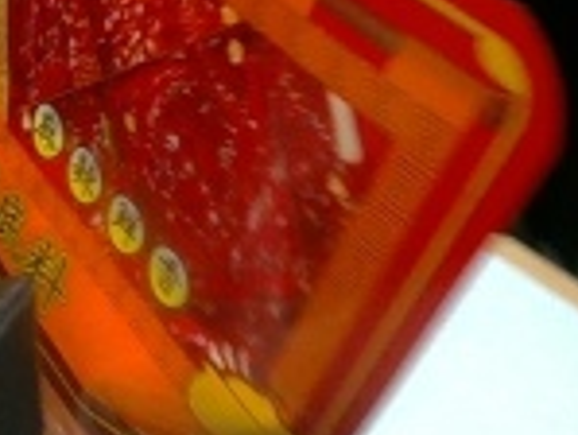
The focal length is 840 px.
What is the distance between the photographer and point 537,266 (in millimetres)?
663

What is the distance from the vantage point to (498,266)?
2.135 ft

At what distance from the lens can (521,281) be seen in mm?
633

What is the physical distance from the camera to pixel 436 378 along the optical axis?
518 mm

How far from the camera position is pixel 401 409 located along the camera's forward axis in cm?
49.0

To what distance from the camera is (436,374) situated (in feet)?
1.71
